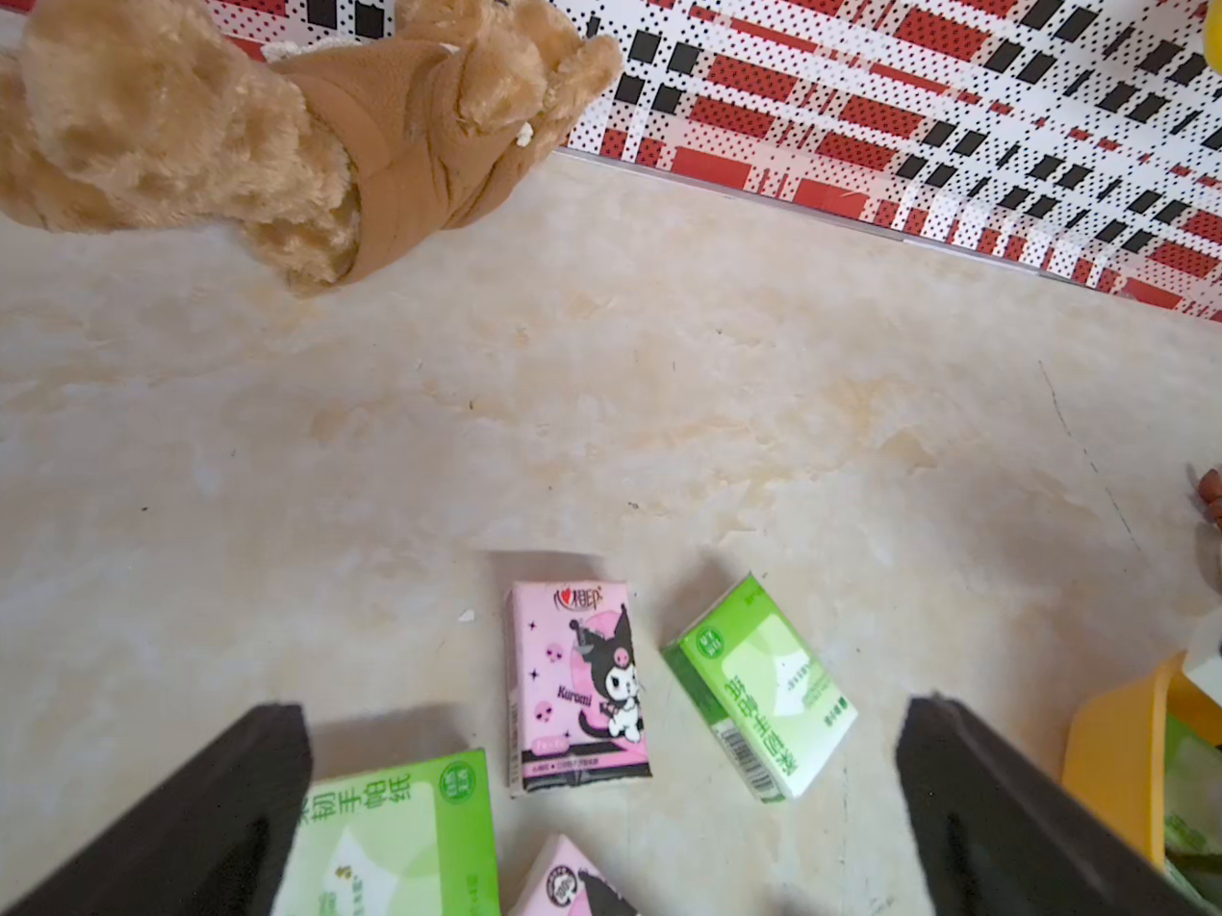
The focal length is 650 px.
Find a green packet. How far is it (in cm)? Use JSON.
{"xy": [390, 874], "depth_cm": 21.2}
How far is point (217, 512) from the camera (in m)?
0.28
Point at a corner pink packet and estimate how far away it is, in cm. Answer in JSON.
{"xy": [575, 694], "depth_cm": 25.7}
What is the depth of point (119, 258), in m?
0.33
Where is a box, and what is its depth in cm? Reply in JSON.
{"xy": [775, 705], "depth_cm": 27.7}
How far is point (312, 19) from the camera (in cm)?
44.4
